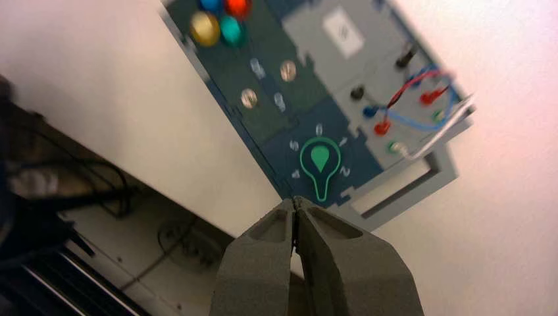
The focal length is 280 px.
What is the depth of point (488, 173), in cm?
36.2
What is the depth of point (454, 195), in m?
0.367
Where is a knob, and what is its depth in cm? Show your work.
Position in the image: (320, 166)
Edge pixels: (299, 160), (335, 174)
Size in the image = √((335 - 299)² + (174 - 160)²) = 39 px
Actual size ≈ 3.9 cm
Distance from the camera = focal length · actual size / size in the image = 280 · 3.9 / 39 = 28.0 cm
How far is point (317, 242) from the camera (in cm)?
9.3
